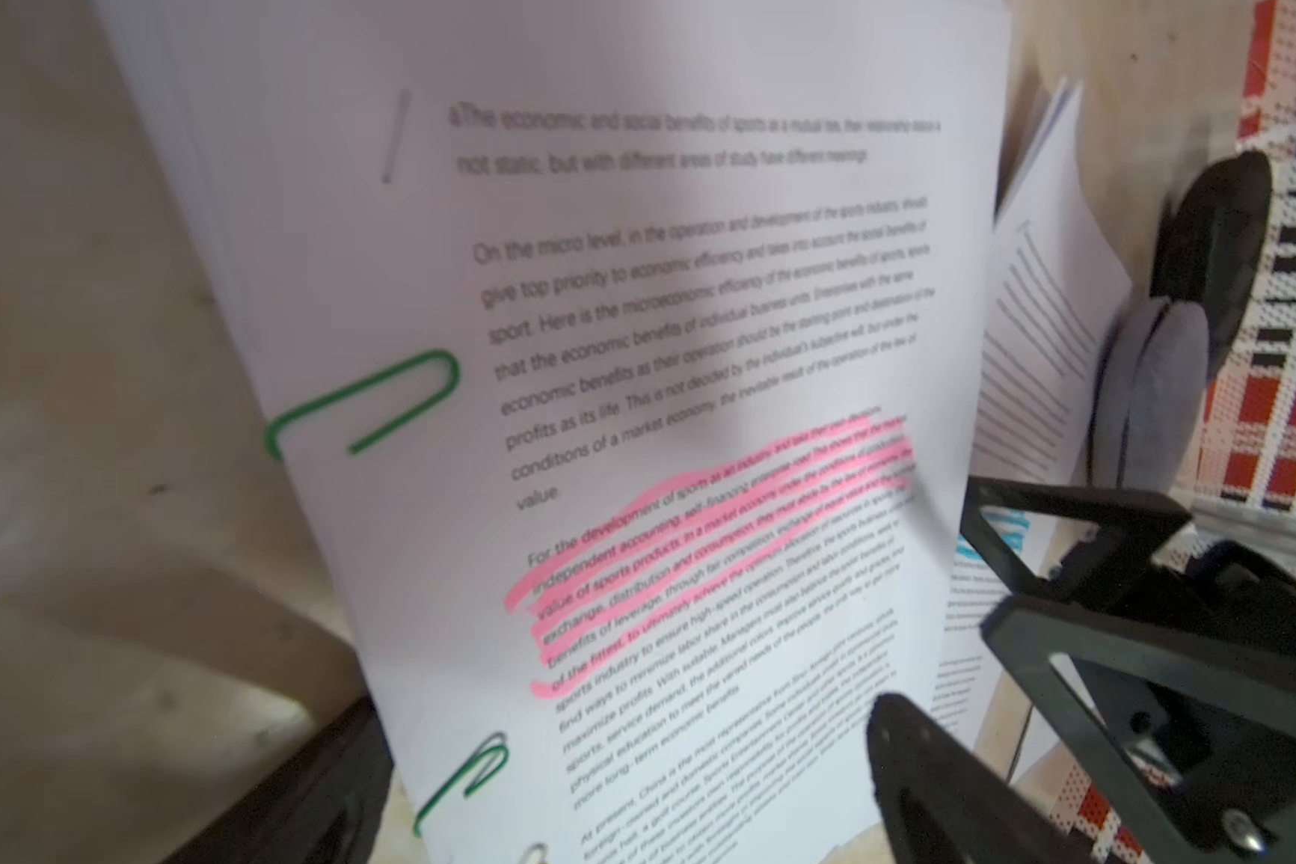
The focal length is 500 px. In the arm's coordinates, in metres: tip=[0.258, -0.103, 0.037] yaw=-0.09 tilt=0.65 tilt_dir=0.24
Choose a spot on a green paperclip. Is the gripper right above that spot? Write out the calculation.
Green paperclip: pixel (357, 387)
Where the gripper would land: (555, 639)
Error right in the picture ~ -0.033 m
Error up in the picture ~ 0.059 m
Picture right, in the arm's axes = (cos(yaw), sin(yaw)) = (cos(-0.09), sin(-0.09)) = (0.996, -0.090)
Picture up, in the arm's axes = (-sin(yaw), cos(yaw)) = (0.090, 0.996)
Move = error right * picture right + error up * picture up = -0.033 * (0.996, -0.090) + 0.059 * (0.090, 0.996) = (-0.028, 0.062) m
New position = tip + move = (0.258, -0.103) + (-0.028, 0.062) = (0.230, -0.041) m
Distance to move = sqrt((-0.028)**2 + 0.062**2) = 0.068 m
Lined up (within 0.02 m)? 0.068 >= 0.02, so no
